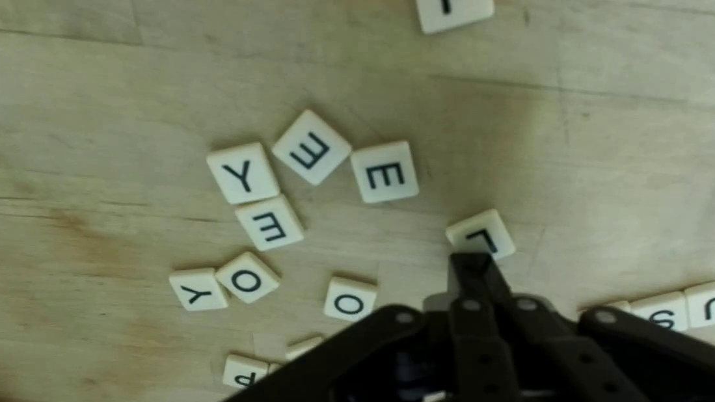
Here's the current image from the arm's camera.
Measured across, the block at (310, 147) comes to 0.019 m.
